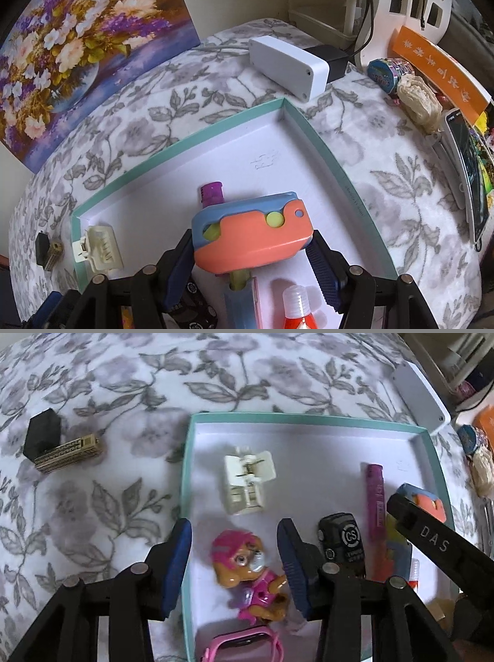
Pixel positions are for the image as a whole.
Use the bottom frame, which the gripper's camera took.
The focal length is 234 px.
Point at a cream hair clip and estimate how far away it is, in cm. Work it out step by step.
Position in the image: (247, 484)
Endpoints: (226, 481), (273, 479)
Size in the image = sqrt((273 - 226)^2 + (481 - 479)^2) = 47 px
Physical size: about 3.2 cm
Distance = focal length * physical size / size in the image = 234 * 3.2 / 47 = 15.9 cm
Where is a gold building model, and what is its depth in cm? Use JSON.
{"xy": [60, 450], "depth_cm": 18.5}
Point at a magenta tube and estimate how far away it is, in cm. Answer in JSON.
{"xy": [375, 496], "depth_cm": 19.4}
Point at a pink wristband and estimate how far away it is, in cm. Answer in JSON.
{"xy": [243, 658], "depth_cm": 14.1}
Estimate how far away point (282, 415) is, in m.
0.203
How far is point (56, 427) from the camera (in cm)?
20.4
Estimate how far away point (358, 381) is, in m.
0.273
